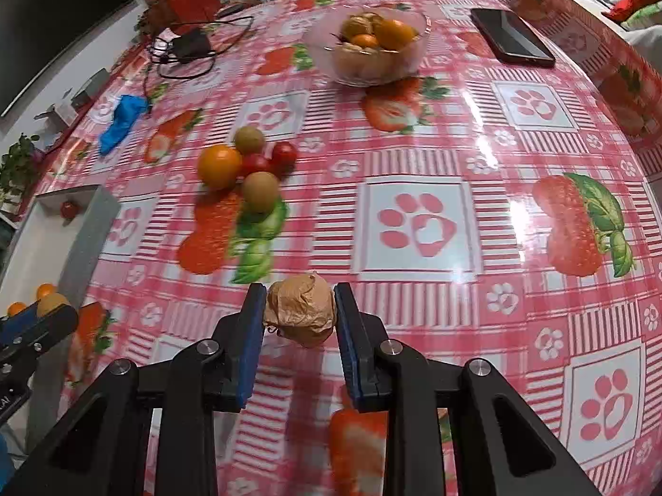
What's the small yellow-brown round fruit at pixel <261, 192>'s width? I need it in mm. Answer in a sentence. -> The estimated width of the small yellow-brown round fruit at pixel <261, 192> is 25 millimeters.
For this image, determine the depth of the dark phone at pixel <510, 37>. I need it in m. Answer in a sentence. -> The camera is separated from the dark phone at pixel <510, 37> by 0.23 meters.
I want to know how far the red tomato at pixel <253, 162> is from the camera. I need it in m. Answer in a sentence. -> Seen from the camera, the red tomato at pixel <253, 162> lies at a depth of 0.21 meters.
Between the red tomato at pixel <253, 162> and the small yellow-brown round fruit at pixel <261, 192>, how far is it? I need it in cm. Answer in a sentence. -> The real-world distance between the small yellow-brown round fruit at pixel <261, 192> and the red tomato at pixel <253, 162> is approximately 3 centimeters.
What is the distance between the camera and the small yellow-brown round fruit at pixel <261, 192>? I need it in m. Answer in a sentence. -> The depth of the small yellow-brown round fruit at pixel <261, 192> is 0.19 meters.
